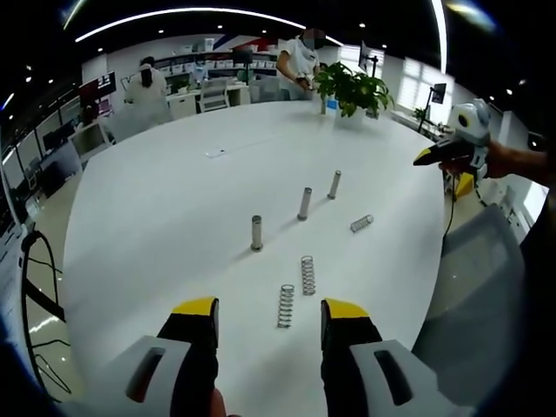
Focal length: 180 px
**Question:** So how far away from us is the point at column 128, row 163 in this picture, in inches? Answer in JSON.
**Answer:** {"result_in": 17.4}

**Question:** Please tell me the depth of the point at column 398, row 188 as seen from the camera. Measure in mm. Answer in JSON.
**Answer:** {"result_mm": 402}

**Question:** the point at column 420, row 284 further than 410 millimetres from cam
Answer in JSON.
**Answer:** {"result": false}

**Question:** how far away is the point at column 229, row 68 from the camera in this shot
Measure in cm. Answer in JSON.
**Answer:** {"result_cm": 407.4}

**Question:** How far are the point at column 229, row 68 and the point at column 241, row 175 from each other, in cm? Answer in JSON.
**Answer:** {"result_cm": 586.7}

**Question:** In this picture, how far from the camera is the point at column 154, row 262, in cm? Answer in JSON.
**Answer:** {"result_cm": 21.8}

